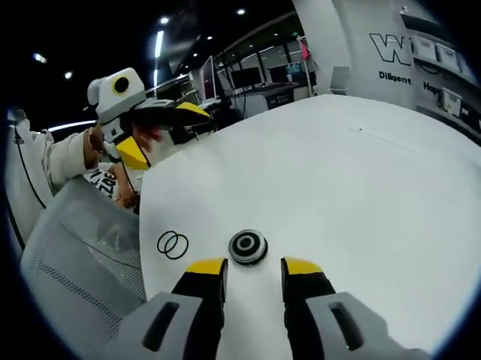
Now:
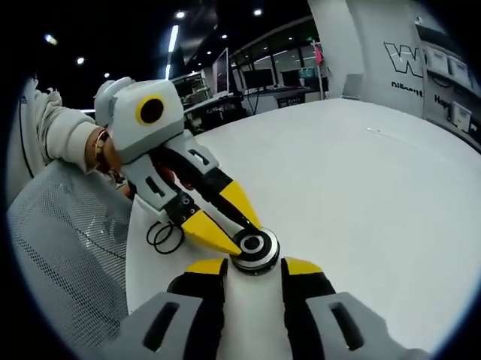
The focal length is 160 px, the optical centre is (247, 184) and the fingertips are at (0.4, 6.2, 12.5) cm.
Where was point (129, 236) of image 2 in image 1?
[141, 247]
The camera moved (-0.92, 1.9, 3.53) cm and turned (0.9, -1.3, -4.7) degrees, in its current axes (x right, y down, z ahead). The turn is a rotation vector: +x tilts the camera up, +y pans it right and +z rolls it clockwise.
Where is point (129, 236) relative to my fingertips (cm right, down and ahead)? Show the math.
Match in image 1: (141, 247)
Lens distortion: large, but it mostly cancels out here
With the camera's turn undone = (141, 247) rotated by (-0.9, 1.3, 4.7) degrees = (141, 240)
Parallax in x = 141 − 129 = 12 px
Pixels from centre = 141 − 247 = -106 px
Depth = (focal length × move right − pixels from centre × move ahead) ÷ parallax = (160 × (-0.92) − (-106) × 3.53) ÷ 12 = (-147.2 − (-374.18)) ÷ 12 = 226.98 ÷ 12 = 18.9 cm
Right of the camera ≈ -18.4 cm
Down from the camera ≈ 8.2 cm
Offset = (right, down, depth) − fingertips = (-18.4, 8.2, 18.9) − (0.4, 6.2, 12.5) = (-18.8, 2.0, 6.4) cm
Between the fingers? no
